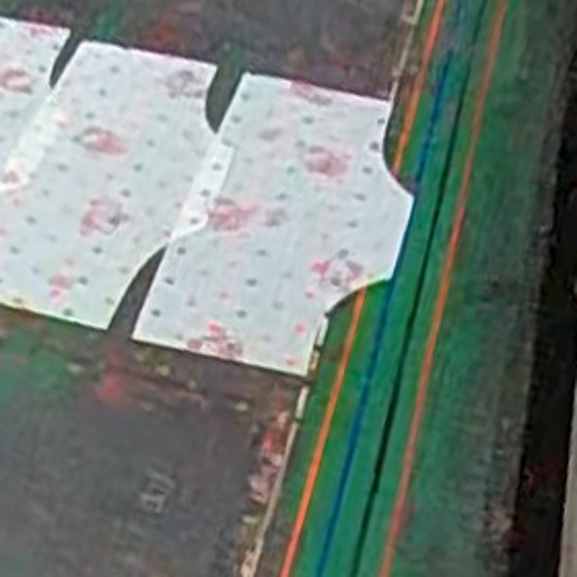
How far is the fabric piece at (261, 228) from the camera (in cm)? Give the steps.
Endpoints: (345, 91), (237, 362)
Physical size ≈ 18.6 cm
Apparent size = √((345 − 237)² + (362 − 91)²) = 292 px
Focal length ≈ 1350 px
Distance from the camera = focal length × physical size ÷ apparent size = 1350 × 18.6 ÷ 292 = 86.0 cm
